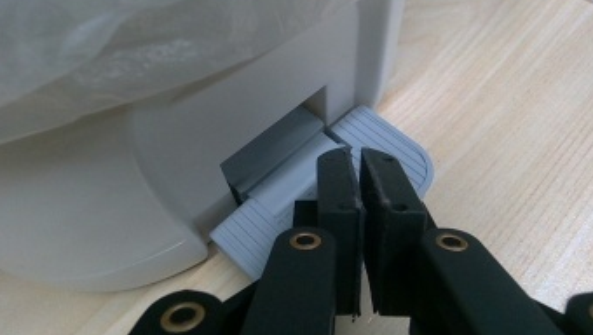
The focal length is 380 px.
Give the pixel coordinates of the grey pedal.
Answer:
(300, 196)

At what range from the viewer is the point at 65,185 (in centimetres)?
7.1

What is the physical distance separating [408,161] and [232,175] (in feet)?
0.187

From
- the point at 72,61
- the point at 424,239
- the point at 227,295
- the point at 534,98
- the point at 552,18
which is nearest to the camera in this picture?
the point at 72,61

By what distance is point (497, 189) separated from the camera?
0.126 metres

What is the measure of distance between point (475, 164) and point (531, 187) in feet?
0.064

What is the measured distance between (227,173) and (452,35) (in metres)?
0.129

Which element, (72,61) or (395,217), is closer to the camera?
(72,61)

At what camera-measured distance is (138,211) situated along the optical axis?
0.086 m

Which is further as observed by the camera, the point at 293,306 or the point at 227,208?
the point at 227,208

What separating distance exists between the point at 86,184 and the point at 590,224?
14.0cm

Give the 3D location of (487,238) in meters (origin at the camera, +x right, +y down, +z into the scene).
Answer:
(0.061, 0.022, 0.117)

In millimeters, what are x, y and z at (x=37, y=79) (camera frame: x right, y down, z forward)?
(-26, -9, 40)

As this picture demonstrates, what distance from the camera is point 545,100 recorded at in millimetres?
146

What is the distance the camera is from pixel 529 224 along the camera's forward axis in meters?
0.118

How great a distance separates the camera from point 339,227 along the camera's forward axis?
0.242ft

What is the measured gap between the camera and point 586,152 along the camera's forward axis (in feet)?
0.426

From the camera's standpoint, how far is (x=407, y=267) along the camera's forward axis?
0.072 metres
